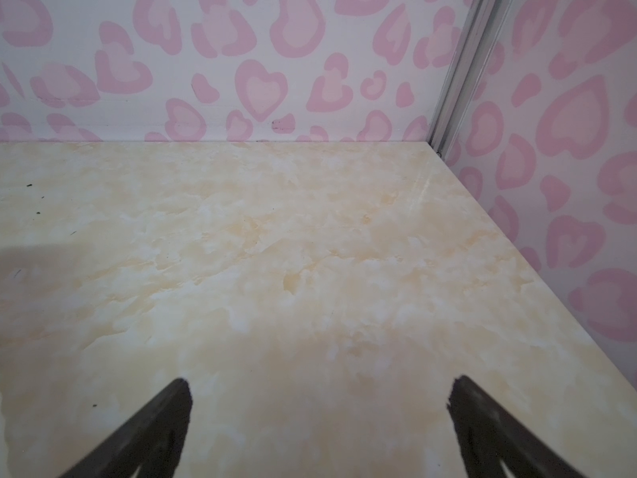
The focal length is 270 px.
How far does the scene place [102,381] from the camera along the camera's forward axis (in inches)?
6.48

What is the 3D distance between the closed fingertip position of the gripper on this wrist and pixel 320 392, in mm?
93

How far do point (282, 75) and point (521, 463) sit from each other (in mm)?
423

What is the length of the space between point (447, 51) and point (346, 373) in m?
0.431

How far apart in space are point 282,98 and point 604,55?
0.356 metres

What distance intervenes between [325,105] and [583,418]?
1.372ft

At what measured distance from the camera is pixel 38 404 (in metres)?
0.155

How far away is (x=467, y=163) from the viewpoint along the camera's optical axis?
1.377ft

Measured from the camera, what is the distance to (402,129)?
0.456 metres

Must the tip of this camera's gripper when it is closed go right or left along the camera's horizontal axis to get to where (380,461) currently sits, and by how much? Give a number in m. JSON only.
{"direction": "right", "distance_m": 0.036}

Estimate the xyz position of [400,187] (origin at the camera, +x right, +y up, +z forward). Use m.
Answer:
(0.106, 0.063, 0.346)

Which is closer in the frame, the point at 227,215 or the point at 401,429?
the point at 401,429

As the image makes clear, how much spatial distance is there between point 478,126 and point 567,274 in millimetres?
221

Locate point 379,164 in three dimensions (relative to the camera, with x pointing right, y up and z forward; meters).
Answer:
(0.086, 0.099, 0.380)

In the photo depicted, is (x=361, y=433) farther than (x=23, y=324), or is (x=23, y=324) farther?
(x=23, y=324)

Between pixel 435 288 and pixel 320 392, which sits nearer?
pixel 320 392

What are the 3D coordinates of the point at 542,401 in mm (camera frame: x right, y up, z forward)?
(154, -104, 183)

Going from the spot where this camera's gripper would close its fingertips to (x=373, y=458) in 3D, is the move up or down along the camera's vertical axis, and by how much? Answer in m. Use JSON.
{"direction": "down", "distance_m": 0.068}

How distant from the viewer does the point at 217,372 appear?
0.582 feet

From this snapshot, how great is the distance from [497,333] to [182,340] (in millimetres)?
242

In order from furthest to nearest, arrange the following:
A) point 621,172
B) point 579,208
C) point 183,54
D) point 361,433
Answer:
1. point 183,54
2. point 579,208
3. point 621,172
4. point 361,433

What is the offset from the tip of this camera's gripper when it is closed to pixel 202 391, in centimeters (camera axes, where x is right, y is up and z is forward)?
(-7.2, -3.9, 7.4)

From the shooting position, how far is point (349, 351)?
0.196 metres

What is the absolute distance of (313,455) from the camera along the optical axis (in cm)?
15.3

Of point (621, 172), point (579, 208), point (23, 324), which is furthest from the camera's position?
point (579, 208)

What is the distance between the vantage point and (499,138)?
1.192ft

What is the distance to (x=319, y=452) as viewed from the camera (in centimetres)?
15.4
